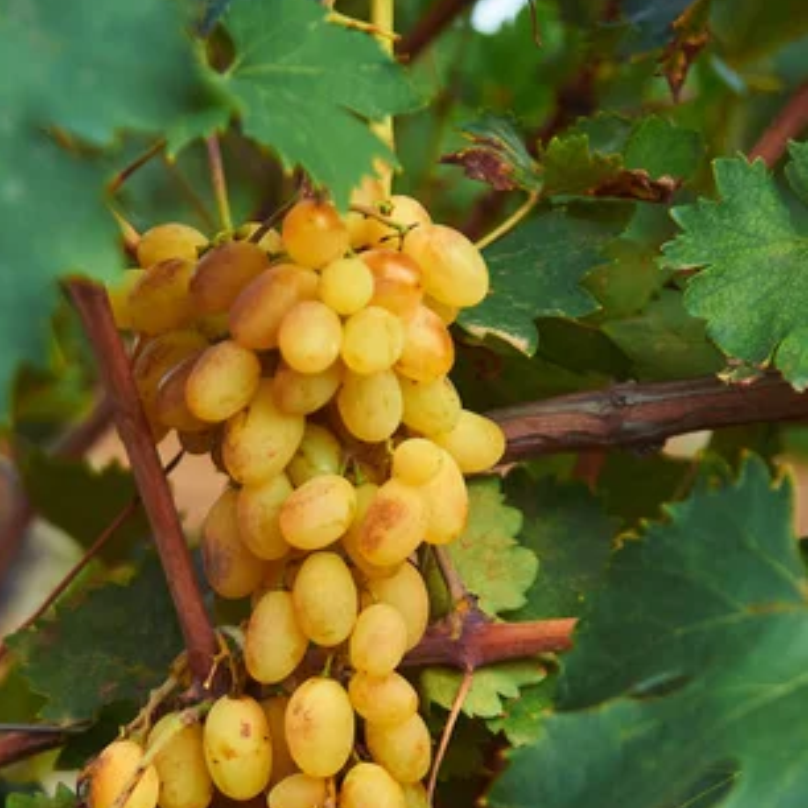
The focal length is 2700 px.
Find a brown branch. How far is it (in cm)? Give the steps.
Position in the image: (149, 476)
Edges: (85, 286), (207, 677)
Apparent size = sqrt((207 - 85)^2 + (677 - 286)^2) = 410 px
Real size: about 10.2 cm
Depth = focal length * real size / apparent size = 2700 * 10.2 / 410 = 67.2 cm
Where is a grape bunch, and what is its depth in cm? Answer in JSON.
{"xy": [312, 722], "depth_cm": 66.2}
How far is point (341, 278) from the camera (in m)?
0.648
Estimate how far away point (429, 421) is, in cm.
68.0
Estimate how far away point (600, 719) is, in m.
0.599
